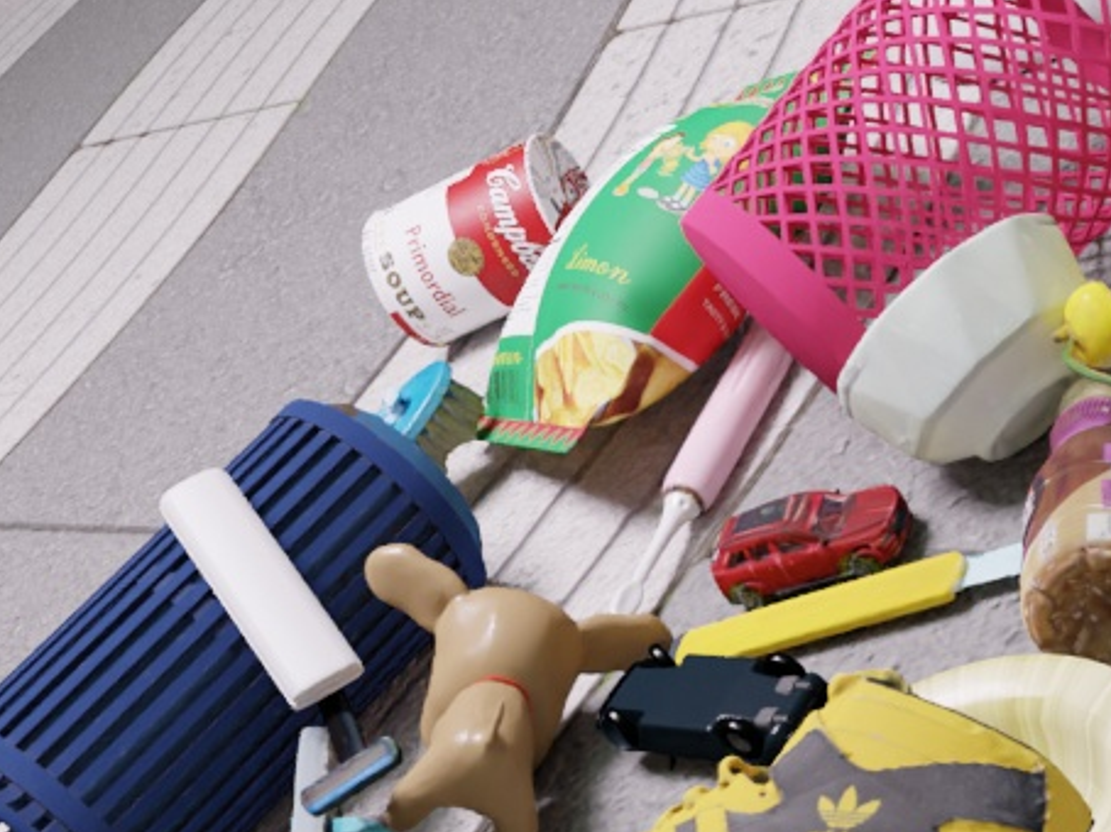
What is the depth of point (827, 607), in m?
0.902
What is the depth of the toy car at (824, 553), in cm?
94.9
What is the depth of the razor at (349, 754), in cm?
91.9
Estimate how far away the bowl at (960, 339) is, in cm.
92.5
